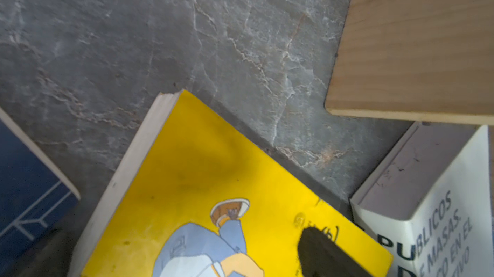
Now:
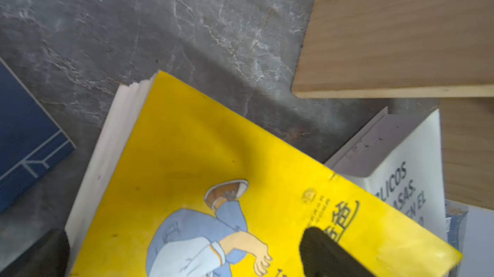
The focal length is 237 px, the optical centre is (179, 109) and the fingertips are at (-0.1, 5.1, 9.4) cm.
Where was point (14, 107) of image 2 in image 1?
[2, 156]
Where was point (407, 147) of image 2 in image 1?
[451, 173]
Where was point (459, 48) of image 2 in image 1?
out of view
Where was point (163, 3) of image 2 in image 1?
[181, 15]
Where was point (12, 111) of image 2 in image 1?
[0, 163]
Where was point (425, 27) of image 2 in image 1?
out of view
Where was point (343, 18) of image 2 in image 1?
[391, 23]
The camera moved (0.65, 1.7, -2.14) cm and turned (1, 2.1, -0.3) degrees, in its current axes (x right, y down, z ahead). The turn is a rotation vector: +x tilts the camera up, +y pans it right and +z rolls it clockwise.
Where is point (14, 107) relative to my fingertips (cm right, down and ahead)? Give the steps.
Match in image 1: (2, 156)
Lens distortion: small
Without the rotation = (2, 156) rotated by (-1, -2.1, 0.3) degrees = (-13, 161)
Parallax in y = 161 - 107 = 54 px
Pixels from centre = 161 - 109 = 52 px
Depth = (focal length * move down - pixels from centre * move ahead) / parallax = (237 * 1.7 - 52 * (-2.14)) / 54 = (402.9 - (-111.28)) / 54 = 514.18 / 54 = 9.5 cm
Right of the camera = (x - centre x) * depth / focal length = (14 - 179) * 9.5 / 237 = -6.6 cm
Down from the camera = (y - centre y) * depth / focal length = (107 - 109) * 9.5 / 237 = -0.1 cm
From the fingertips = (right, down, depth) - fingertips = (-6.6, -0.1, 9.5) - (-0.1, 5.1, 9.4) = (-6.5, -5.2, 0.1) cm
Would the fingertips close on that exact spot? no
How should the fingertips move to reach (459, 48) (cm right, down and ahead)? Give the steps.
Match in image 1: out of view, so can't triangulate
Depth by eye: about 12.5 cm
Right of the camera: about 14.9 cm
Down from the camera: about -3.1 cm
From the fingertips = (right, down, depth) - fingertips = (14.9, -3.1, 12.5) - (-0.1, 5.1, 9.4) = (15.0, -8.2, 3.1) cm
Would the fingertips close on that exact spot? no
